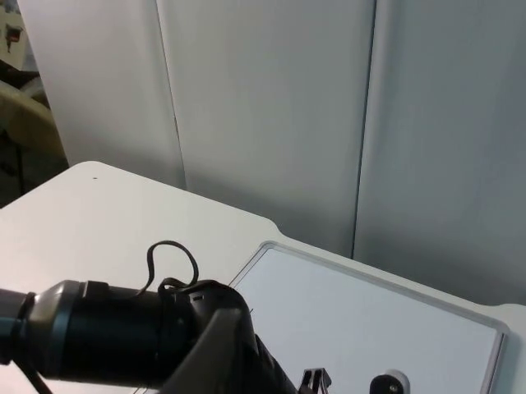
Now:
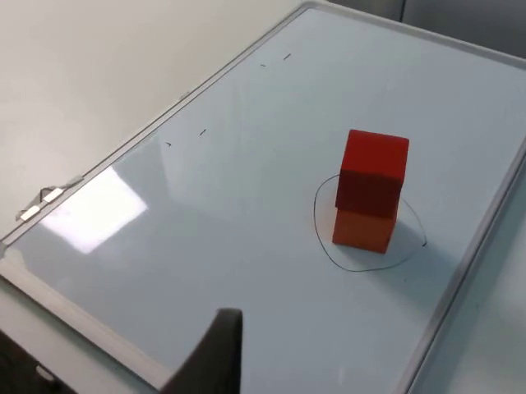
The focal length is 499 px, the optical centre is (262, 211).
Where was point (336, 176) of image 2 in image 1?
out of view
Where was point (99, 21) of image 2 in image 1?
[74, 270]
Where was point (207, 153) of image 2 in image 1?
out of view
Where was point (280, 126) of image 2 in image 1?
out of view
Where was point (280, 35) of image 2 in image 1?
[245, 282]
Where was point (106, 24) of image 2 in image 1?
[81, 273]
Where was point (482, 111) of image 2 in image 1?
[435, 374]
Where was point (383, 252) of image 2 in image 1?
out of view
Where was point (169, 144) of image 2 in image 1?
out of view
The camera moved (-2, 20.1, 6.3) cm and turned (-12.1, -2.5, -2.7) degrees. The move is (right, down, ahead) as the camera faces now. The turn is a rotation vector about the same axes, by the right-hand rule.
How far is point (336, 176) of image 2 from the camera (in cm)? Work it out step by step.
Same point in image 1: out of view, so can't triangulate
Depth: about 53.8 cm
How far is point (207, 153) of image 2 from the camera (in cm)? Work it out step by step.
Same point in image 1: out of view, so can't triangulate
Depth: about 56.8 cm
